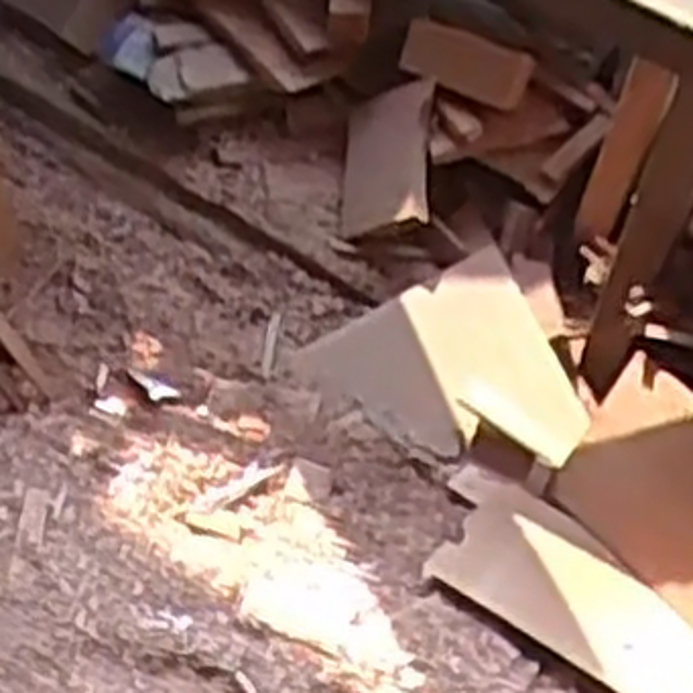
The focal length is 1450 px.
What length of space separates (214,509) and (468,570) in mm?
291

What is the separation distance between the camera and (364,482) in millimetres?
1636

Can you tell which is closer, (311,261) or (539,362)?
(539,362)

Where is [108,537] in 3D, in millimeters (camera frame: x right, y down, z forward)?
(-264, 211, 1591)

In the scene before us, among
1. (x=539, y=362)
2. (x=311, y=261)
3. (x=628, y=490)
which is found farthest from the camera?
(x=311, y=261)

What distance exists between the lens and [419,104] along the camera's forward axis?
6.199 ft

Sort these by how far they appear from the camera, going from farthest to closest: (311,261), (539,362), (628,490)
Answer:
(311,261)
(539,362)
(628,490)

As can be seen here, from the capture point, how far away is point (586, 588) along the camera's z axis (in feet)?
4.937

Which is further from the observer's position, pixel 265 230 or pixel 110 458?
pixel 265 230

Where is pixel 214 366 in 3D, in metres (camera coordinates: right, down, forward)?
(-0.166, 0.026, 1.830)

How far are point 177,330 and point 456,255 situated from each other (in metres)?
0.364

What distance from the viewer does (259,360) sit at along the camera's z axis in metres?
1.817

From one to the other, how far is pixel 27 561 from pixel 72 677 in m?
0.170

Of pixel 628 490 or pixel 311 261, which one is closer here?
pixel 628 490

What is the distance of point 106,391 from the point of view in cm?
178.7

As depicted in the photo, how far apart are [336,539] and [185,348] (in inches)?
15.72

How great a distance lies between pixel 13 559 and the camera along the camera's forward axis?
1557 millimetres

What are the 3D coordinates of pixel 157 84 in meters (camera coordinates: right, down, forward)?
(-0.267, -0.365, 2.089)

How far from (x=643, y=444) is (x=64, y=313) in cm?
78.2

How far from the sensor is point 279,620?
1.494m

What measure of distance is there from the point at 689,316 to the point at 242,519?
0.515 meters

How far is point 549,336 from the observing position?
1.717 m

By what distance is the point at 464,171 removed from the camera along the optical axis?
6.162 ft
